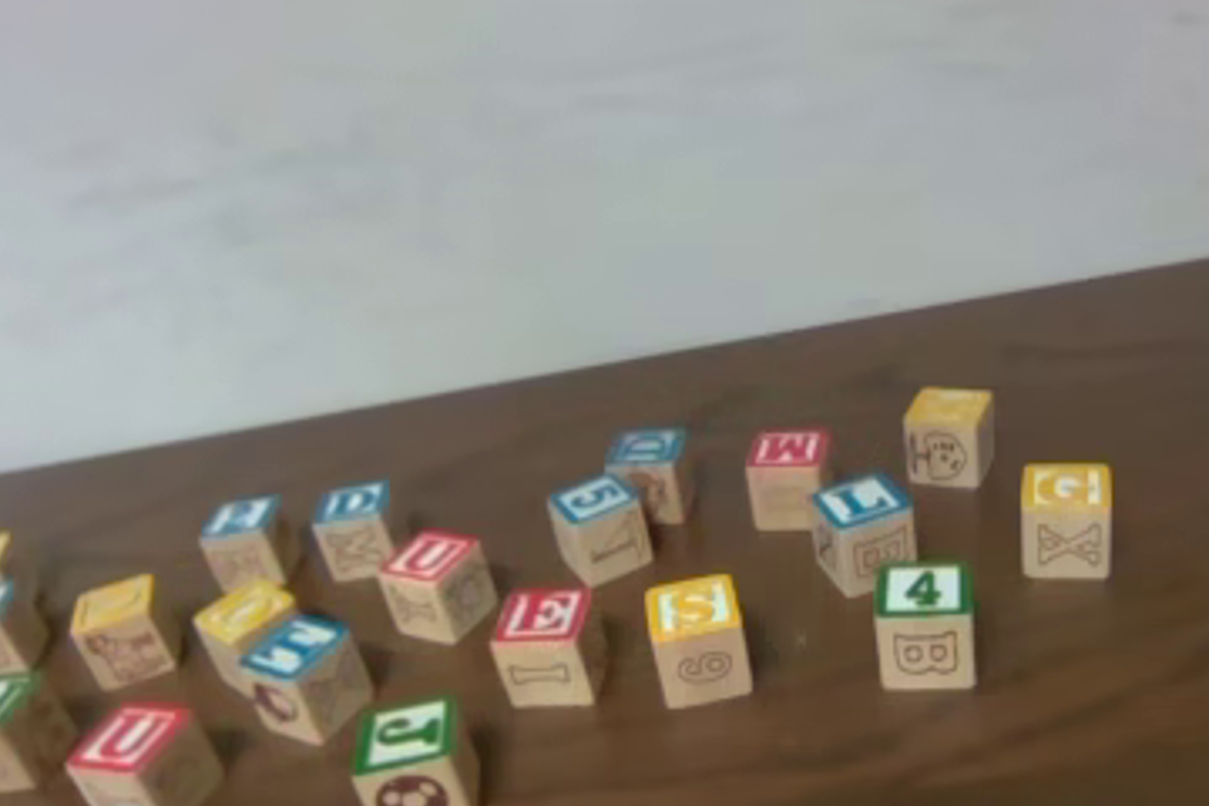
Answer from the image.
In which direction, right or left, would the green-faced cube located at (418,764) travel across the frame if it were brought toward the middle?
1) left 2) right
-> 2) right
In the picture, is moving to the green-faced cube located at (418,764) from the centre a move away from or towards the right edge?
1) towards 2) away from
-> 2) away from
